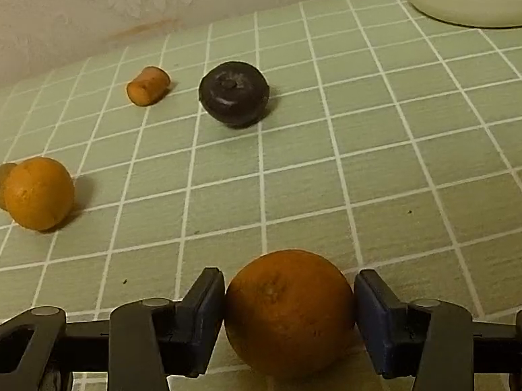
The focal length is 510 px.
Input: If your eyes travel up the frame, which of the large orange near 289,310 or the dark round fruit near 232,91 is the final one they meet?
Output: the dark round fruit
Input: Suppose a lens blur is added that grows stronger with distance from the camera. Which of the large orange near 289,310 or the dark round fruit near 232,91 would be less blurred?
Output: the large orange
